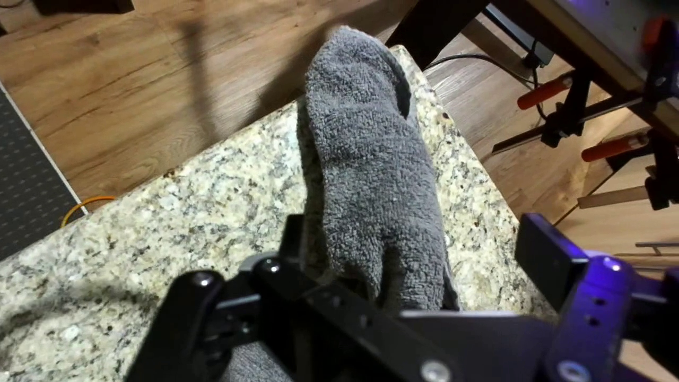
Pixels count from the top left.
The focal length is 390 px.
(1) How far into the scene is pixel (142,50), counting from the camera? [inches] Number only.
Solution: 44.6
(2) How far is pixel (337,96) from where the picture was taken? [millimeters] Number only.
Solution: 304
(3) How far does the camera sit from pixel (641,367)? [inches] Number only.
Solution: 24.8
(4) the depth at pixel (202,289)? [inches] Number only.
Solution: 4.0
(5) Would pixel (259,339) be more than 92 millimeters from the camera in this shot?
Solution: yes
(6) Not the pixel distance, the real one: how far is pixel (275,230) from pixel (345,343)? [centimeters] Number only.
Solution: 23.8
